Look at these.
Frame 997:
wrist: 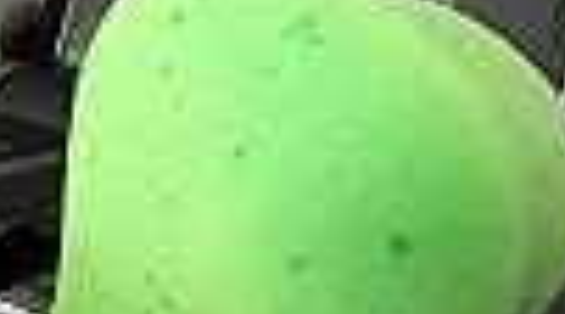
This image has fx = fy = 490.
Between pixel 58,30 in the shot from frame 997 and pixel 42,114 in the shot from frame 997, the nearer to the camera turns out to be pixel 42,114 in the shot from frame 997.
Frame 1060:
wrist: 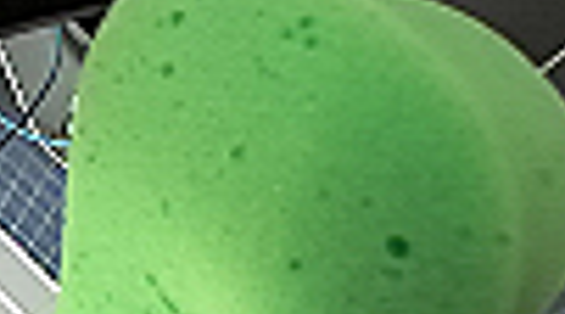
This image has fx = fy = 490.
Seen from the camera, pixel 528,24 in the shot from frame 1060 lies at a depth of 0.348 m.
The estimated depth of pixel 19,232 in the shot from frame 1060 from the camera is 1.020 m.
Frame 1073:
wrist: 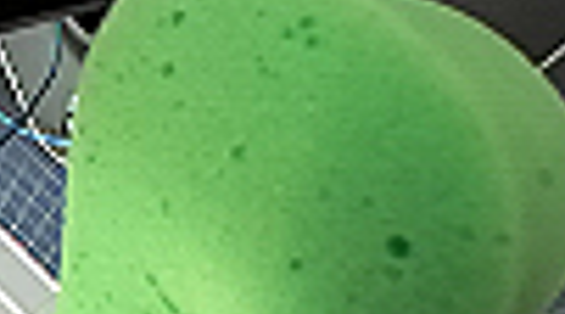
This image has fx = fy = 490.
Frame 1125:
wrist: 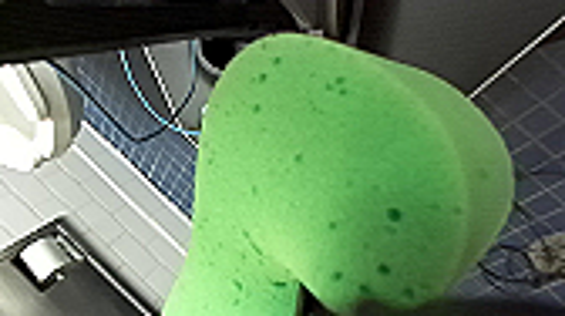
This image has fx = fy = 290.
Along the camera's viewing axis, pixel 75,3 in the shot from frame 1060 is 0.180 m out.
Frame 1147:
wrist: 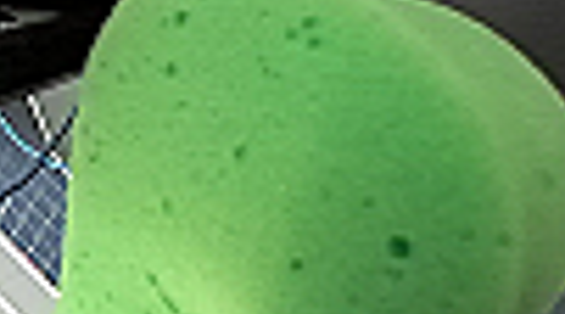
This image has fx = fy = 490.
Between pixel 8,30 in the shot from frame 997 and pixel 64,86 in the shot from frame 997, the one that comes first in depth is pixel 64,86 in the shot from frame 997.
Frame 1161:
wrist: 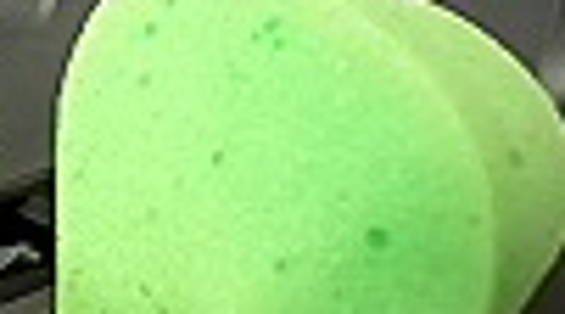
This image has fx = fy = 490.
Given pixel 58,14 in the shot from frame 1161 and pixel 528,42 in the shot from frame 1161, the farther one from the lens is pixel 58,14 in the shot from frame 1161.
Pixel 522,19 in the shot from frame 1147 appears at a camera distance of 0.344 m.
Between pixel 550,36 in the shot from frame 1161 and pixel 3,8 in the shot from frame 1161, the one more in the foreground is pixel 550,36 in the shot from frame 1161.
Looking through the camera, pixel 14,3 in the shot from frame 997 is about 0.421 m away.
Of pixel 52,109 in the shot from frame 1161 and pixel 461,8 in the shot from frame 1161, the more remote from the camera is pixel 52,109 in the shot from frame 1161.
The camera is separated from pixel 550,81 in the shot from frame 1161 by 0.382 m.
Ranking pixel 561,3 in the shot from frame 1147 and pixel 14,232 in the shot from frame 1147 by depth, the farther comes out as pixel 14,232 in the shot from frame 1147.
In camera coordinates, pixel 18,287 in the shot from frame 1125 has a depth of 0.767 m.
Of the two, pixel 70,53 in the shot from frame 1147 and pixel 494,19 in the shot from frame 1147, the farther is pixel 494,19 in the shot from frame 1147.
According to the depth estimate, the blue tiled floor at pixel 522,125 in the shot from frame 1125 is 0.549 m from the camera.
